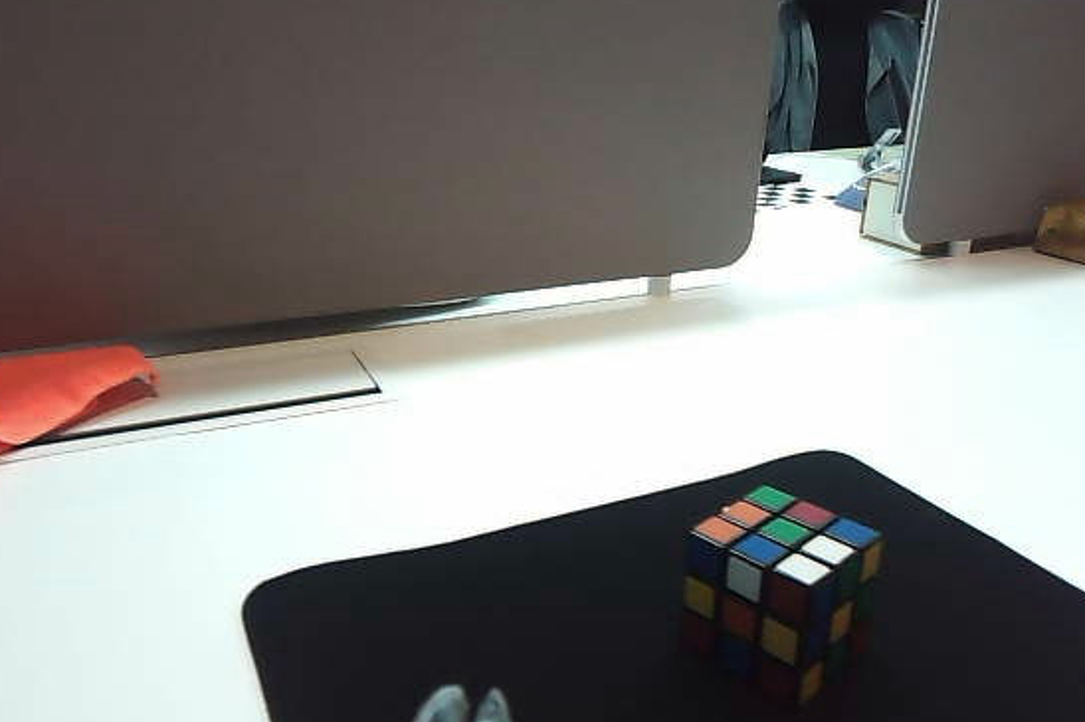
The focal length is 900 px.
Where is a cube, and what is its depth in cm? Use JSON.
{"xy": [781, 576], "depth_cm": 34.1}
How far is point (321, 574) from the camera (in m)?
0.435
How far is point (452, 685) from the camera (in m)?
0.365
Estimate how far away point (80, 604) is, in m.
0.416
